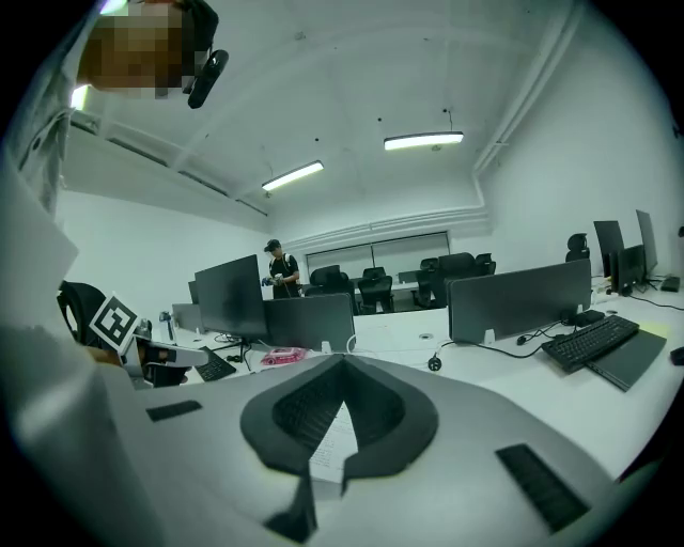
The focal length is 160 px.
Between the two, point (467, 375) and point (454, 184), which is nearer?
point (467, 375)

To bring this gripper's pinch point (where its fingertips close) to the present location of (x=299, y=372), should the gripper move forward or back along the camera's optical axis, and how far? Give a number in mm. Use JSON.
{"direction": "back", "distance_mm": 27}

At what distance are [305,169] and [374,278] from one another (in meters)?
2.022

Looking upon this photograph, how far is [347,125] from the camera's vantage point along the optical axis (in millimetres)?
2005

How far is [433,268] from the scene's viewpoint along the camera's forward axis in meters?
2.479

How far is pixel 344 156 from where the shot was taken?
103.85 inches

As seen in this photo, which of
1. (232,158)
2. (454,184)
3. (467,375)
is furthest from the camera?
(454,184)

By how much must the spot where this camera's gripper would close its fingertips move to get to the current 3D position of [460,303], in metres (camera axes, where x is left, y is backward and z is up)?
(-0.411, -0.389, -0.048)

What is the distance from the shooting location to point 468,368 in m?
0.371

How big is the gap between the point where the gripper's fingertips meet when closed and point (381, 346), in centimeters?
62.9

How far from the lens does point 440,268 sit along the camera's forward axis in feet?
4.238

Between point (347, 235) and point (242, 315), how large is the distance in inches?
117.95

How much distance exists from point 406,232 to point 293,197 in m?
2.866

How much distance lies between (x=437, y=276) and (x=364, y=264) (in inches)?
102.09

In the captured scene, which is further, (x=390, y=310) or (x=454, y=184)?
(x=454, y=184)

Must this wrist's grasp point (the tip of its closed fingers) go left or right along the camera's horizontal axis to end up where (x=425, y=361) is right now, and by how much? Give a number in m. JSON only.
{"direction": "right", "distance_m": 0.277}

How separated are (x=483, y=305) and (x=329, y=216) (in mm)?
3492

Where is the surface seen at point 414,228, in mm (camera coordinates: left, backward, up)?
(-1397, -3072, 965)

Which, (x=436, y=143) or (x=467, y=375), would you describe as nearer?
(x=467, y=375)

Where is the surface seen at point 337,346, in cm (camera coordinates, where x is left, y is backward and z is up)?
(3.6, -64.2, -30.0)

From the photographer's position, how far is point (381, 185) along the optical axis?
315.1cm

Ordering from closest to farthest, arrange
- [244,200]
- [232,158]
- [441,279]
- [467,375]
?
[467,375]
[441,279]
[232,158]
[244,200]

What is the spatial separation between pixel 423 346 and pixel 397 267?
321.6 cm

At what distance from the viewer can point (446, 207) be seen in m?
2.783

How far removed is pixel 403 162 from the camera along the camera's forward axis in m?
2.838

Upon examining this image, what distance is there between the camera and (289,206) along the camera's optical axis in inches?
151.12

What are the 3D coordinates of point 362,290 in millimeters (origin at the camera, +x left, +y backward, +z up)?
(-256, -2379, -221)
